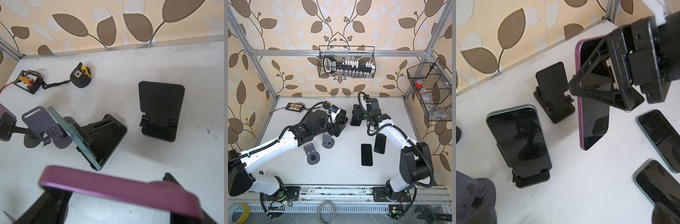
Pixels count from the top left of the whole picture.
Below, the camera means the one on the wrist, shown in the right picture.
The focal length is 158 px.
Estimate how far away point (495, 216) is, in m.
0.096
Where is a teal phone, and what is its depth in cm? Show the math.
Location: (517, 139)
Endpoints: (500, 152), (544, 139)
Apparent size = √((544 − 500)² + (152 − 139)²) = 46 px
Physical size ≈ 7.4 cm
Distance = focal length × physical size ÷ apparent size = 158 × 7.4 ÷ 46 = 25.4 cm
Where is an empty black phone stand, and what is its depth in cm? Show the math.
Location: (553, 90)
Endpoints: (545, 68), (560, 121)
Apparent size = √((560 − 545)² + (121 − 68)²) = 55 px
Physical size ≈ 12.7 cm
Distance = focal length × physical size ÷ apparent size = 158 × 12.7 ÷ 55 = 36.5 cm
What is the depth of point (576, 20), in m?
0.596
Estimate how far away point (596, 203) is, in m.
0.314
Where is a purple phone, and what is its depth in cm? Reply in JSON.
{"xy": [593, 119], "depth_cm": 23.1}
